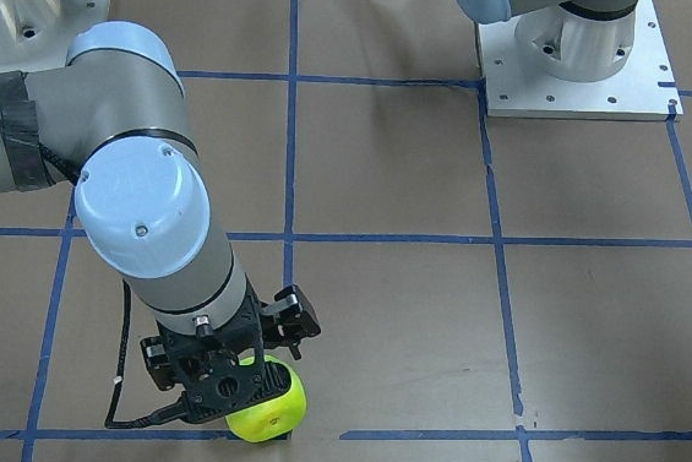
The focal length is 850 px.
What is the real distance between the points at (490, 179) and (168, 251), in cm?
58.9
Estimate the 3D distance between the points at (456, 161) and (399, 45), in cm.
19.4
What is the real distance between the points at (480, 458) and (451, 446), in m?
0.03
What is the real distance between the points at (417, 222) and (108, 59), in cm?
48.6
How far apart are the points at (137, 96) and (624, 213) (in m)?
0.64
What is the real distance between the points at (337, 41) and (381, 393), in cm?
51.6
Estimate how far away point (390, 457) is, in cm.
84.4
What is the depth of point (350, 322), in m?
0.92
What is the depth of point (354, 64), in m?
1.11
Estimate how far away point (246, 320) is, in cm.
63.9
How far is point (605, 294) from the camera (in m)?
0.95
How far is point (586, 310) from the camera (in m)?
0.94
